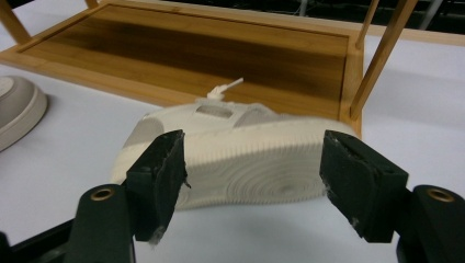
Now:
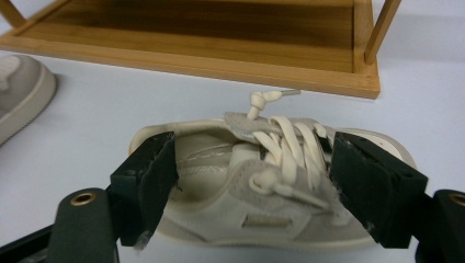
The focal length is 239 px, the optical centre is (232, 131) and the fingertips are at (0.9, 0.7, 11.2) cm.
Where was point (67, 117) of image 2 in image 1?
[51, 142]
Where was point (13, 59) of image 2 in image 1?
[7, 81]
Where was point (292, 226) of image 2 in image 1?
out of view
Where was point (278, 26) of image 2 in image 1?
[271, 70]
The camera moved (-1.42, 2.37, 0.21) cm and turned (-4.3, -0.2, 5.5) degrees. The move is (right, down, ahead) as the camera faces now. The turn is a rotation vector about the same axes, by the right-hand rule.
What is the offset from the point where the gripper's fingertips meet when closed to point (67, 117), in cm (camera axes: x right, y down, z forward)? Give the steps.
Match in image 1: (51, 142)
Lens distortion: small
Corrected for the turn = (51, 142) rotated by (4.3, 0.2, -5.5) degrees = (54, 141)
Disparity in y = 141 - 117 = 24 px
Pixels from centre = 141 - 131 = 10 px
Depth = (focal length * move down - pixels from centre * move ahead) / disparity = (239 * 2.37 - 10 * 0.21) / 24 = (566.43 - 2.1) / 24 = 564.33 / 24 = 23.5 cm
Right of the camera = (x - centre x) * depth / focal length = (67 - 232) * 23.5 / 239 = -16.2 cm
Down from the camera = (y - centre y) * depth / focal length = (117 - 131) * 23.5 / 239 = -1.4 cm
From the fingertips = (right, down, depth) - fingertips = (-16.2, -1.4, 23.5) - (0.9, 0.7, 11.2) = (-17.1, -2.1, 12.3) cm
Between the fingers? no
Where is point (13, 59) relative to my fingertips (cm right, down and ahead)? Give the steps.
Match in image 1: (7, 81)
Lens distortion: small
Corrected for the turn = (7, 81) rotated by (4.3, 0.2, -5.5) degrees = (0, 84)
Disparity in y = 84 - 59 = 25 px
Pixels from centre = 84 - 131 = -47 px
Depth = (focal length * move down - pixels from centre * move ahead) / disparity = (239 * 2.37 - (-47) * 0.21) / 25 = (566.43 - (-9.87)) / 25 = 576.3 / 25 = 23.1 cm
Right of the camera = (x - centre x) * depth / focal length = (13 - 232) * 23.1 / 239 = -21.2 cm
Down from the camera = (y - centre y) * depth / focal length = (59 - 131) * 23.1 / 239 = -7.0 cm
From the fingertips = (right, down, depth) - fingertips = (-21.2, -7.0, 23.1) - (0.9, 0.7, 11.2) = (-22.1, -7.7, 11.9) cm
Between the fingers? no
